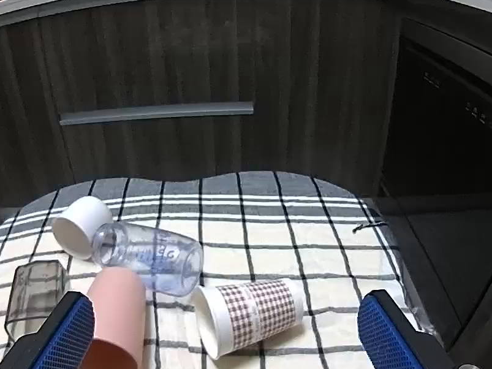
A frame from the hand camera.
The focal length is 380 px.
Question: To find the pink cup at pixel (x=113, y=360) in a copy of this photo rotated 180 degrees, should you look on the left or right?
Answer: right

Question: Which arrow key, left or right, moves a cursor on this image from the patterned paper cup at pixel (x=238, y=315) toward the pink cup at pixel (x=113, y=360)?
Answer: left

